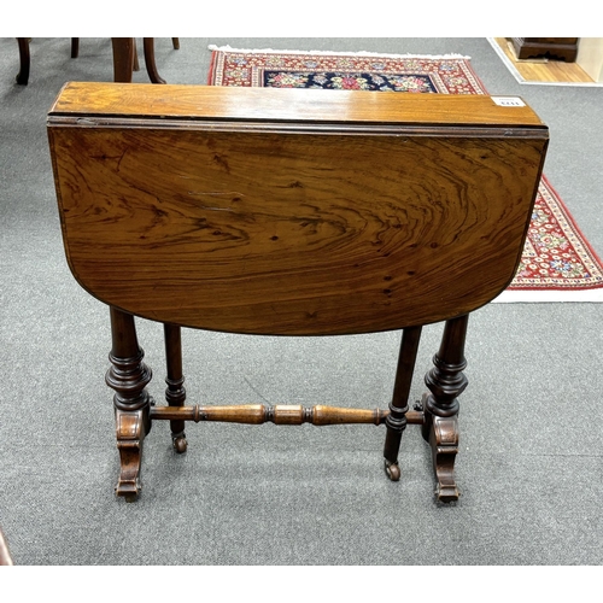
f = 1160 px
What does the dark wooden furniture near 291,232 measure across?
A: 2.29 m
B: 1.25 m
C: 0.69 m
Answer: C
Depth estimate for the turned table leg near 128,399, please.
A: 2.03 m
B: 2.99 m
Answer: A
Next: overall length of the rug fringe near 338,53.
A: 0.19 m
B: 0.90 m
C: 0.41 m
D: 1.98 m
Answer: B
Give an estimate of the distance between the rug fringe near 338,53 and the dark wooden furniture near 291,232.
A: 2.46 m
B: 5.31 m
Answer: A
